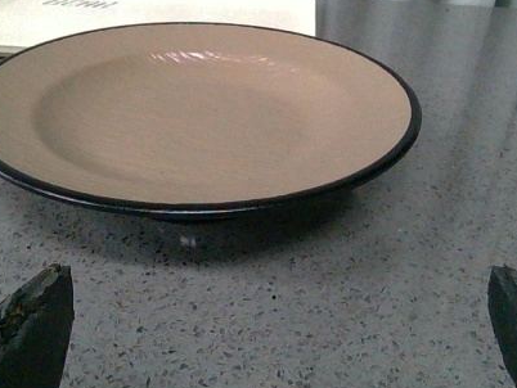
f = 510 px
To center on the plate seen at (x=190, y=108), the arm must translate left.
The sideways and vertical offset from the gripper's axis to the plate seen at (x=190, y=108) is 3.1 centimetres to the left and 5.3 centimetres down.
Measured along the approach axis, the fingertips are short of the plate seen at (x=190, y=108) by 20.5 centimetres.
